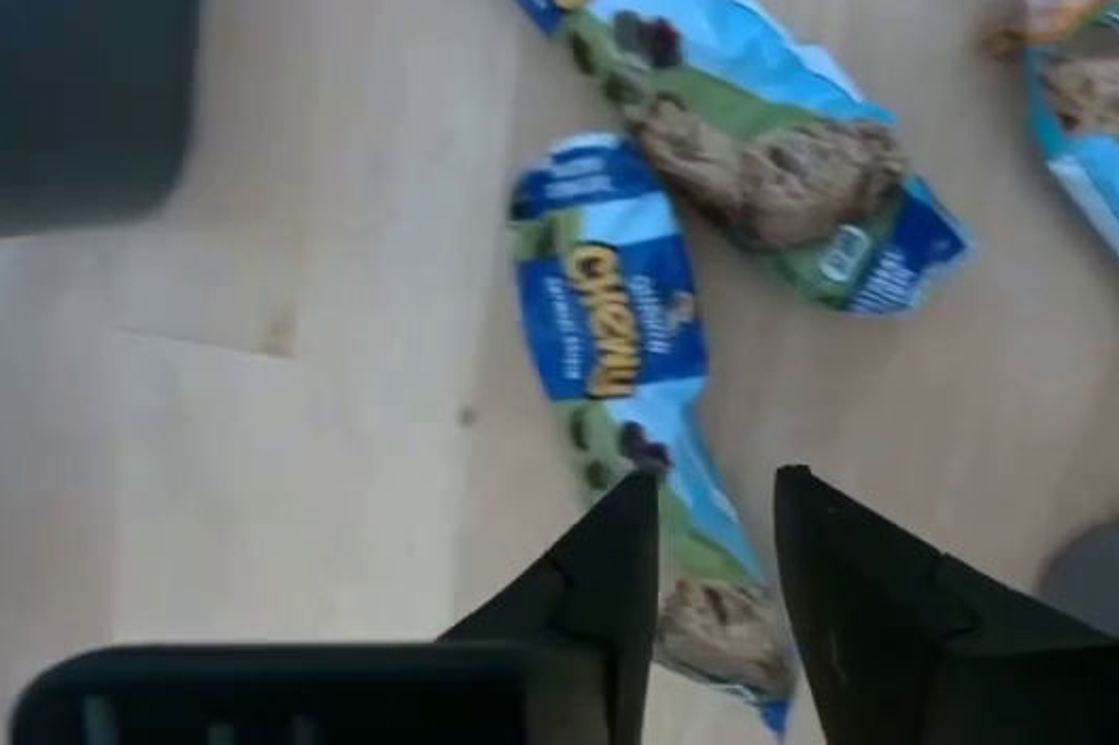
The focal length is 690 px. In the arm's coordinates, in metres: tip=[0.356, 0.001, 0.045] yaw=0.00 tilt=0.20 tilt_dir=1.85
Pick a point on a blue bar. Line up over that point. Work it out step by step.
Blue bar: at (625, 406)
Going straight down, the gripper lands at: (705, 440)
Offset right in the picture ≈ -0.016 m
Offset up in the picture ≈ 0.008 m
Picture right, in the arm's axes = (cos(yaw), sin(yaw)) = (cos(0.00), sin(0.00)) = (1.000, 0.000)
Picture up, in the arm's axes = (-sin(yaw), cos(yaw)) = (0.000, 1.000)
Move = offset right * picture right + offset up * picture up = -0.016 * (1.000, 0.000) + 0.008 * (0.000, 1.000) = (-0.016, 0.008) m
Target = tip + move = (0.356, 0.001) + (-0.016, 0.008) = (0.340, 0.009) m
Length of the move = sqrt((-0.016)^2 + 0.008^2) = 0.018 m
Already lined up (within 0.02 m)? 0.018 < 0.02, so yes
